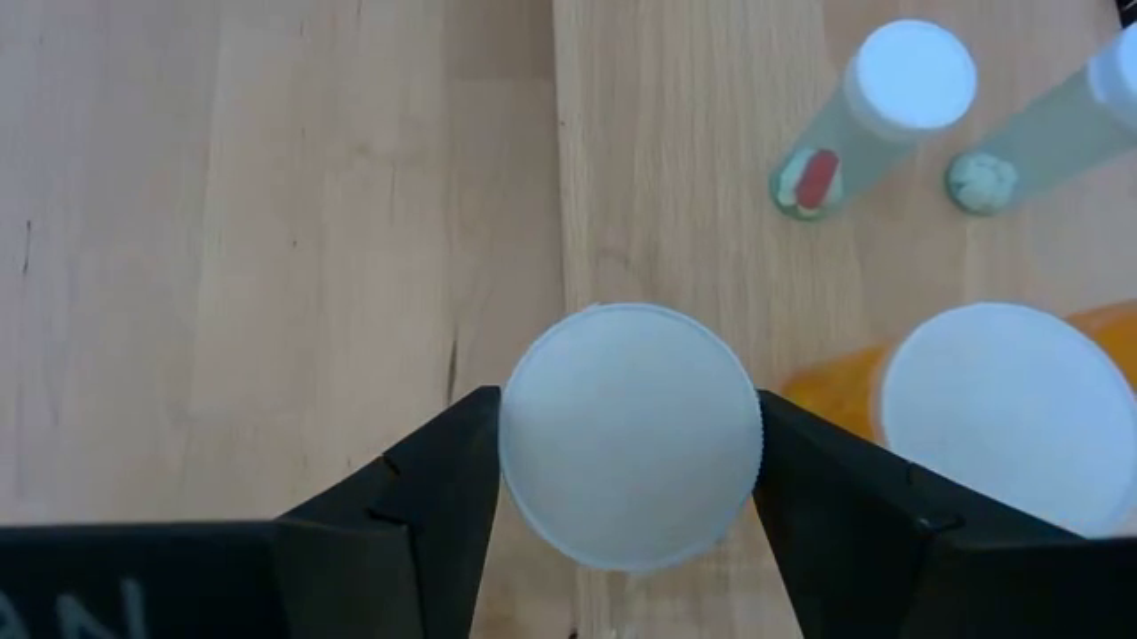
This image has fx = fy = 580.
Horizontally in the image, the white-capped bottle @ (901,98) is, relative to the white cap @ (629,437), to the right.
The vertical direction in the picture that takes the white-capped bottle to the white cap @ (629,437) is down.
